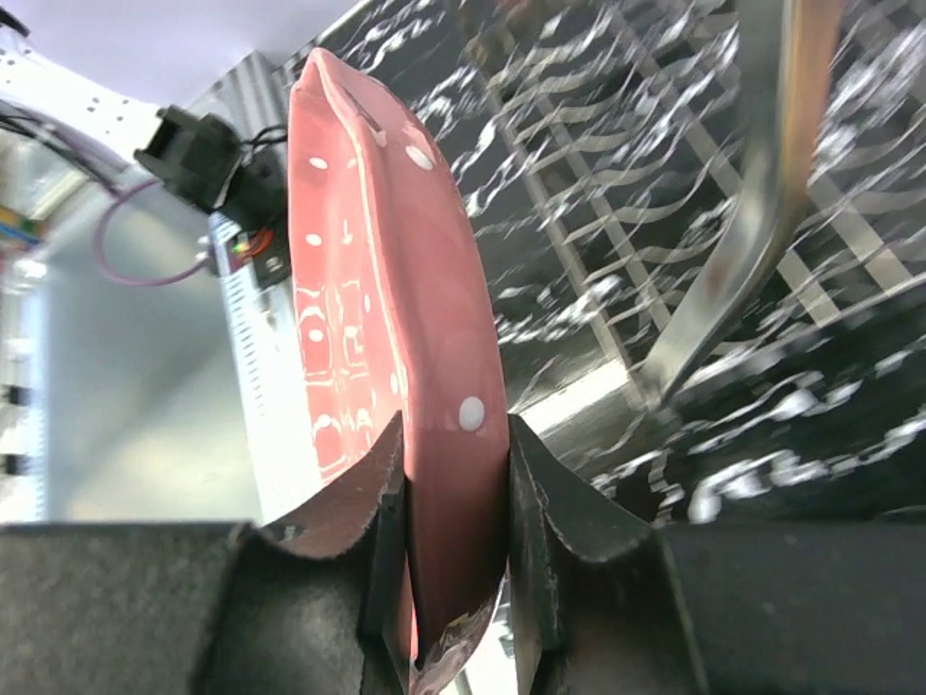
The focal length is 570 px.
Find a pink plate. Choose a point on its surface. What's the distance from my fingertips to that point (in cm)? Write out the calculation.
Where the fingertips would meet: at (461, 427), depth ≈ 14.9 cm
Pink plate: at (397, 326), depth ≈ 10.6 cm
Ahead = object depth - fingertip depth = 10.6 - 14.9 = -4.3 cm
Right of the fingertips ≈ -1.2 cm
Down from the fingertips ≈ -2.4 cm
Straight-line distance = sqrt(ahead^2 + right^2 + down^2) = sqrt((-4.3)^2 + (-1.2)^2 + (-2.4)^2) = 5.1 cm
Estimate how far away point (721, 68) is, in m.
0.466
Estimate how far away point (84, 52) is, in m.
0.731
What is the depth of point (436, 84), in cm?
61.3
